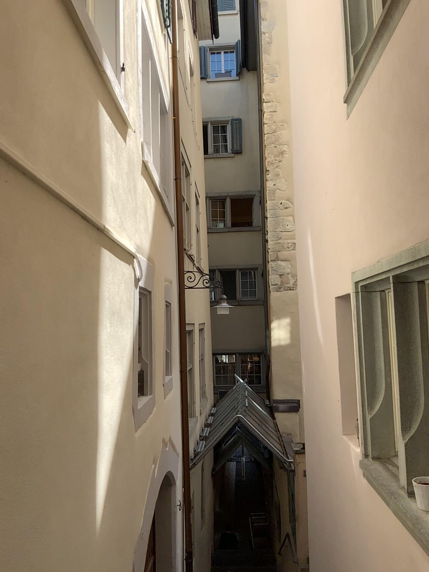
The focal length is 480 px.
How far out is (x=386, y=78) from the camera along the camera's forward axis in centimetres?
258

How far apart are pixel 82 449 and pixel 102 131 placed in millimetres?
1769

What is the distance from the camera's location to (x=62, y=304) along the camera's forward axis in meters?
2.04

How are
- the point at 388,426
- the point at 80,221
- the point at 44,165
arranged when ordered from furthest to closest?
the point at 388,426, the point at 80,221, the point at 44,165

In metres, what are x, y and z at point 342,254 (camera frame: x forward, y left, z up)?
(3.86, -1.02, 0.24)

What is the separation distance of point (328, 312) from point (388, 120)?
2400 mm

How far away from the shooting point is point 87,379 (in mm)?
2387

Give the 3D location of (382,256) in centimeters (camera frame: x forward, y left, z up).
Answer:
(277, -97, 16)

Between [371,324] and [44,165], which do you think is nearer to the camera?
[44,165]

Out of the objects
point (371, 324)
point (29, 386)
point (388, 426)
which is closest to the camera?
point (29, 386)

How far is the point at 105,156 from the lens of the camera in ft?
9.33

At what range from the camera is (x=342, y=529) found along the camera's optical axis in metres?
3.70

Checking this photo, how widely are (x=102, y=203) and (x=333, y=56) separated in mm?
2505

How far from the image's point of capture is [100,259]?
8.90ft

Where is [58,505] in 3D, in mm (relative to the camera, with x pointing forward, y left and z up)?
(1939, 640, -898)

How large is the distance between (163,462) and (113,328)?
2164 mm

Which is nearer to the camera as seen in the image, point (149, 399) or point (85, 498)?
point (85, 498)

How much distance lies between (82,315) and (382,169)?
184 centimetres

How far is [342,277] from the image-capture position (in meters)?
3.88

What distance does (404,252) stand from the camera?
94.5 inches

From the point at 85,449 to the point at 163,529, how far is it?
2.57 m

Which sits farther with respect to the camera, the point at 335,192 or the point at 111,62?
the point at 335,192

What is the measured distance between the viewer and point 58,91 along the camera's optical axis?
80.5 inches
